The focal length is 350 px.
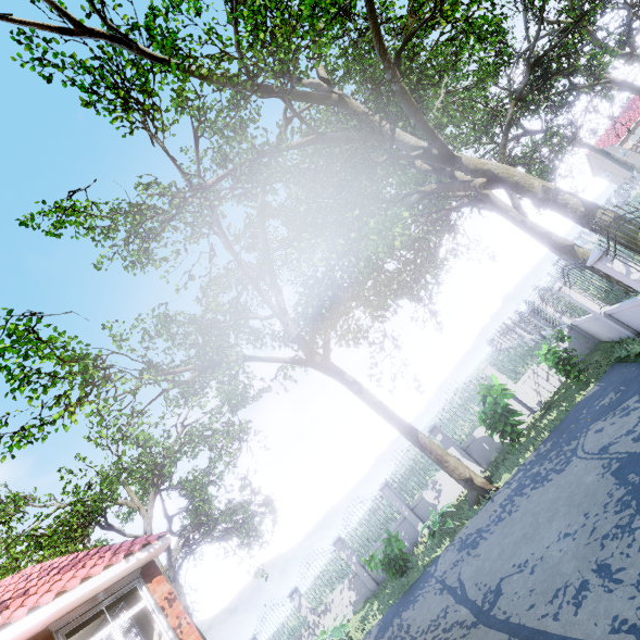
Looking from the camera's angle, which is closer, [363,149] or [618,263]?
[618,263]

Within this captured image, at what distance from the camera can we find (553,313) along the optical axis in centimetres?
1306

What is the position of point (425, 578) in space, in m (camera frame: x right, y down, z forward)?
(3.30, 8.04, 11.02)

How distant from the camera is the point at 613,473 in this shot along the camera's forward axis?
6379 millimetres

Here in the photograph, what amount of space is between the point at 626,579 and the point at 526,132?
68586 millimetres

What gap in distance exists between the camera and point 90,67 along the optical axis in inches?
353

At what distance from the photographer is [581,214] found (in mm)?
8183

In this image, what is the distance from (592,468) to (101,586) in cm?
1147

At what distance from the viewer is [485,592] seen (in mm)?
7314

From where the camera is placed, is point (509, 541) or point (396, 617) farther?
point (396, 617)

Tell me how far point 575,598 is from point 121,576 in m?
10.1

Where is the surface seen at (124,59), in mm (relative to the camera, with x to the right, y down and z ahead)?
(-5346, -7164, 9427)

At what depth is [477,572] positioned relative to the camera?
8.27 m

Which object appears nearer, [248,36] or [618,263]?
[618,263]

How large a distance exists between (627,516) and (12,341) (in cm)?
1165

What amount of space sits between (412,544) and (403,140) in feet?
49.9

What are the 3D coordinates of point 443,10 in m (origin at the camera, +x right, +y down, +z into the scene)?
(3.53, -8.85, 9.61)

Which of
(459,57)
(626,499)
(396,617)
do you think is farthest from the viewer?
(459,57)

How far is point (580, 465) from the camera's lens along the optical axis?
7.61m

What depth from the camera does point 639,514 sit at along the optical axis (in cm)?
510

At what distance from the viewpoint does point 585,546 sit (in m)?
5.65

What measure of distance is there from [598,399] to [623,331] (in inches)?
85.3

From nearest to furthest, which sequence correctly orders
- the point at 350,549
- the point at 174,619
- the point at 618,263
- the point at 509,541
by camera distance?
the point at 618,263 < the point at 509,541 < the point at 174,619 < the point at 350,549
